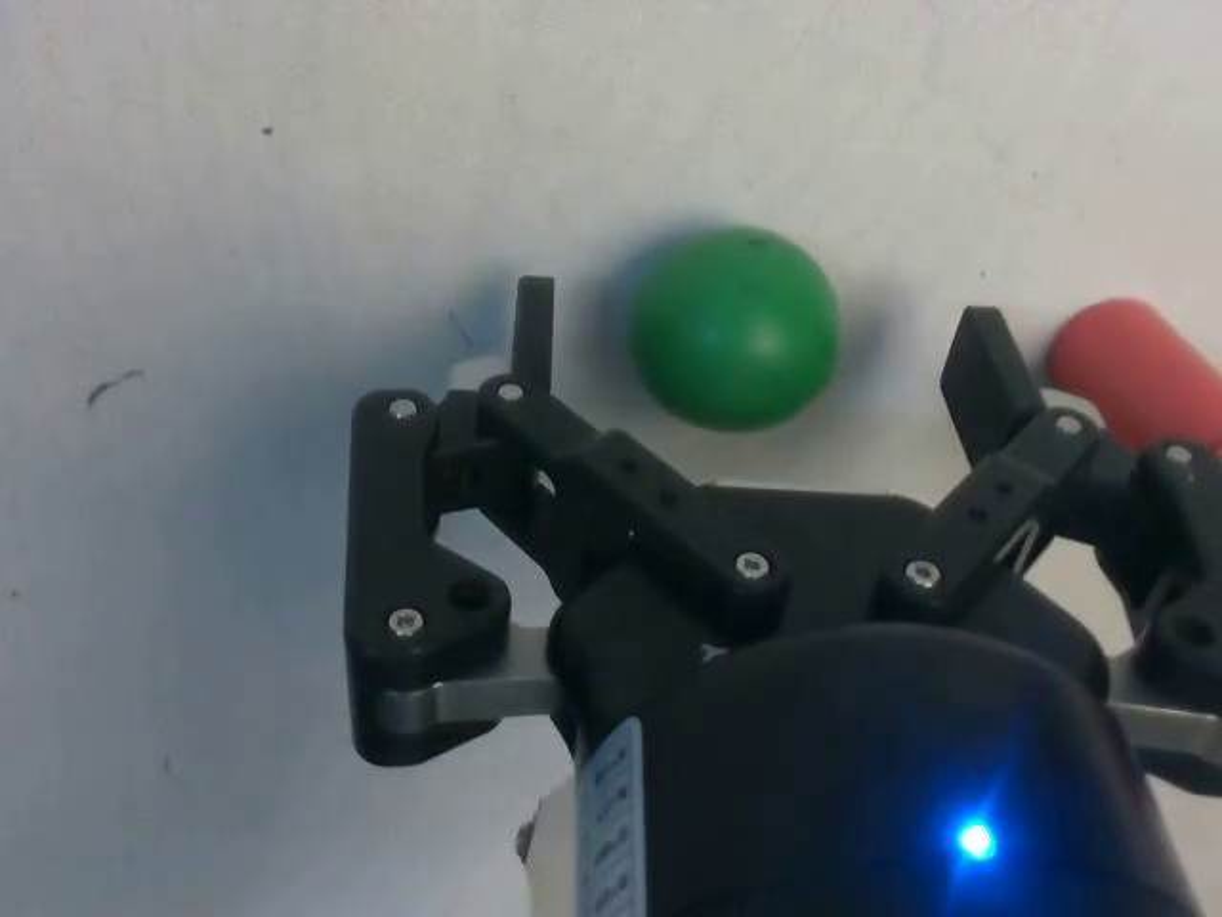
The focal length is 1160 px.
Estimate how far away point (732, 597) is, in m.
0.134
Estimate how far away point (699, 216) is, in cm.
25.3
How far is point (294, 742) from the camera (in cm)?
33.5
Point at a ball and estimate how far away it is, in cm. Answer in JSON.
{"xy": [736, 325], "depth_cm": 22.6}
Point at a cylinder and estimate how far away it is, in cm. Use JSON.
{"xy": [1137, 369], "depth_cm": 25.9}
